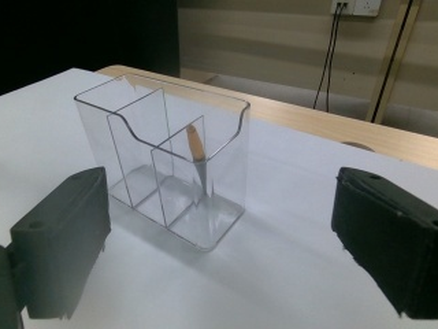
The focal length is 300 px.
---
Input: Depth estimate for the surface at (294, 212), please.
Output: I'd estimate 256mm.
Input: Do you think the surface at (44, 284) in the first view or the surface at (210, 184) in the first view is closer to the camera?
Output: The surface at (44, 284) in the first view, I think.
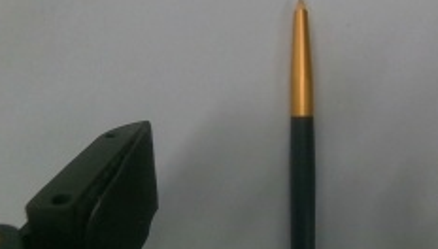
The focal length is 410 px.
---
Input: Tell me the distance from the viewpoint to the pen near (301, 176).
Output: Maybe 128mm.
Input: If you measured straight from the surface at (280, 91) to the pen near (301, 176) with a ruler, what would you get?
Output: Roughly 29mm.
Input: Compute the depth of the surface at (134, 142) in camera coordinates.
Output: About 88mm.
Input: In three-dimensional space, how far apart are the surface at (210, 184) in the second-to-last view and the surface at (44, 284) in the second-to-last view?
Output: 134mm or so.
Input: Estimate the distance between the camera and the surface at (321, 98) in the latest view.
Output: The depth is 134mm.
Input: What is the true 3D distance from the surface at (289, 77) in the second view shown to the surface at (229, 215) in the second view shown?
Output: That's roughly 49mm.
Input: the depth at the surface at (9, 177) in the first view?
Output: I'd say 306mm.
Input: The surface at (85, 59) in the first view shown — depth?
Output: Somewhere near 1200mm.
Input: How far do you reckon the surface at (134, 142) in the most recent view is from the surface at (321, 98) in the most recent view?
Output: Around 70mm.
